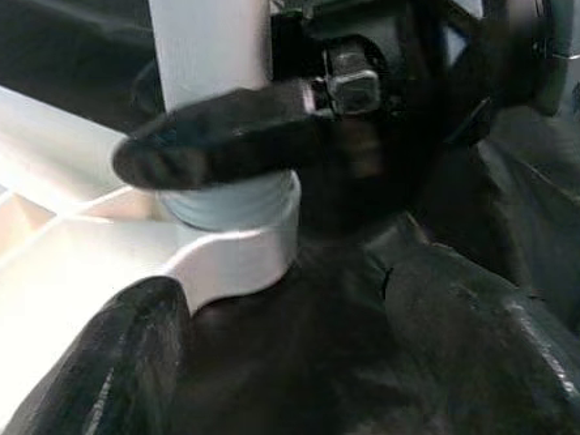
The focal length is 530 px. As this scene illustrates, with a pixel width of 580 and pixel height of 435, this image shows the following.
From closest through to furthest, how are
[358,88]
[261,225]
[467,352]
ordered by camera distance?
[467,352]
[358,88]
[261,225]

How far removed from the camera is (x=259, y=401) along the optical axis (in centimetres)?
16.8

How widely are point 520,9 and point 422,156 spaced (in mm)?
47

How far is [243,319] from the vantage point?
7.69 inches

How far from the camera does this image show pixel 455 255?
0.09m

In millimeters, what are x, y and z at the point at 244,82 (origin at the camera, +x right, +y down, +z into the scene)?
(-14, -41, 162)

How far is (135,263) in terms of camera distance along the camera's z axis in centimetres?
18.9

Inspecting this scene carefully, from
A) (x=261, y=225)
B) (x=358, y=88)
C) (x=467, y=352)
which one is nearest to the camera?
(x=467, y=352)

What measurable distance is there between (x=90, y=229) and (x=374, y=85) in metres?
0.11

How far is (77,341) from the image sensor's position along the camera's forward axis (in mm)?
76

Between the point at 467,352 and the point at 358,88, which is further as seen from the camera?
the point at 358,88

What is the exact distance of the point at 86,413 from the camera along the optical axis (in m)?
0.06

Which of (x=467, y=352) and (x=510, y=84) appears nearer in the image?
(x=467, y=352)

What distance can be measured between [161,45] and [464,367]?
0.13m

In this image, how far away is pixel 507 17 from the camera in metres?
0.15

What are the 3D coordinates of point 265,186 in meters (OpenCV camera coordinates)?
(-0.008, -0.010, 0.179)

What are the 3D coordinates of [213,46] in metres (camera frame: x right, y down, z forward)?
(-0.022, -0.050, 0.155)

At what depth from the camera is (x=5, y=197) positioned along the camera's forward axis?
0.21 m

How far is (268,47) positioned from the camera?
164 millimetres

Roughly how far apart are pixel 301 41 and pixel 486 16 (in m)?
0.05

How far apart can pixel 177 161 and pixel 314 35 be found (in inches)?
2.13

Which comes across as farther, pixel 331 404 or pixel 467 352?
pixel 331 404
